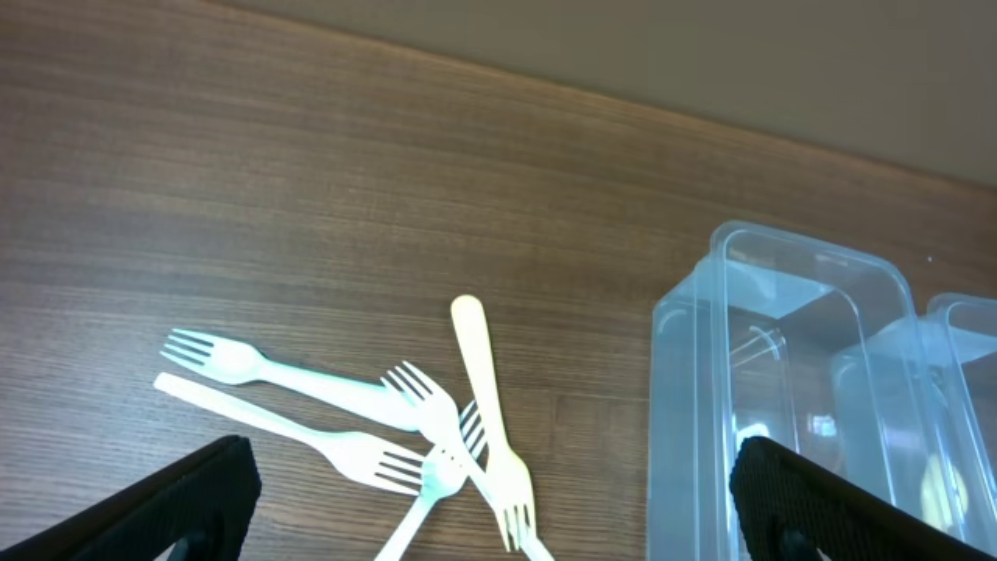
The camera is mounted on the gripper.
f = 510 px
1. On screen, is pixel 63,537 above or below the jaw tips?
below
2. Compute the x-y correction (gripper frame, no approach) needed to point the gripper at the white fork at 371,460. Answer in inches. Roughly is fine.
left by 3 and down by 6
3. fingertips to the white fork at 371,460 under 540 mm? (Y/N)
Y
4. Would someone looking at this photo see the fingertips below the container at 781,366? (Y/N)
Y
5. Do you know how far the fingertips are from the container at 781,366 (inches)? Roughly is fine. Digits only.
14
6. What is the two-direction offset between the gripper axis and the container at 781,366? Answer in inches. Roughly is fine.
right by 8 and down by 6
